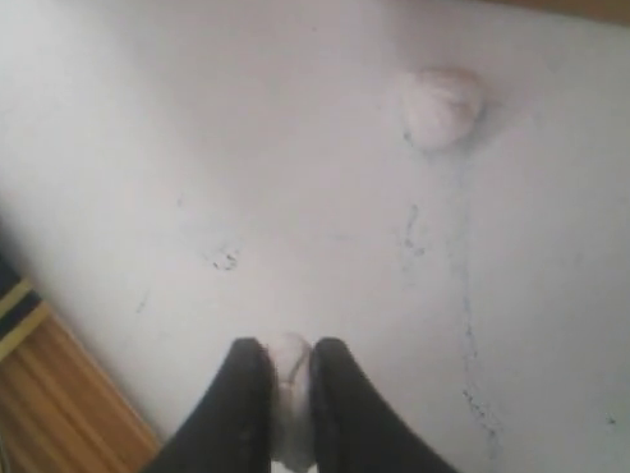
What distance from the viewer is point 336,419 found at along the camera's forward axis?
89 millimetres

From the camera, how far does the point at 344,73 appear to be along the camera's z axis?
0.517 ft

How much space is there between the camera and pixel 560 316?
0.165m

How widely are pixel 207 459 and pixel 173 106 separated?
104mm

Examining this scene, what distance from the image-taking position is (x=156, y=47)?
0.518 feet

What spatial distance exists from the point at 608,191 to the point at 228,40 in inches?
3.99

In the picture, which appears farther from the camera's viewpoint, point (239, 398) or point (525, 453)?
point (525, 453)

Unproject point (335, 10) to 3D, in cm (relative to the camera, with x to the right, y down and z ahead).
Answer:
(0.5, -5.6, 15.5)

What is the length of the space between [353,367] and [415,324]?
2.53 inches

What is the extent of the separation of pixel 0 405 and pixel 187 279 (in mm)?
53

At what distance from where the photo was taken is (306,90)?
0.520 feet

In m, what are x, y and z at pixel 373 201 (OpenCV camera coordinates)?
(0.015, -0.009, 0.162)

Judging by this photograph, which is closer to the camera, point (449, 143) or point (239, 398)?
point (239, 398)

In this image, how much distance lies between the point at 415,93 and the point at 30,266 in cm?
11.1

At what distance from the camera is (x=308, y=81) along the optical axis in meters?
0.158

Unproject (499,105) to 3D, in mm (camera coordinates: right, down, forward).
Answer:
(45, -32, 158)

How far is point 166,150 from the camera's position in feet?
0.530

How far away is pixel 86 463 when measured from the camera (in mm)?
155

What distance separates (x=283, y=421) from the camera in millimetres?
106

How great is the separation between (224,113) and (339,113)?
29 millimetres
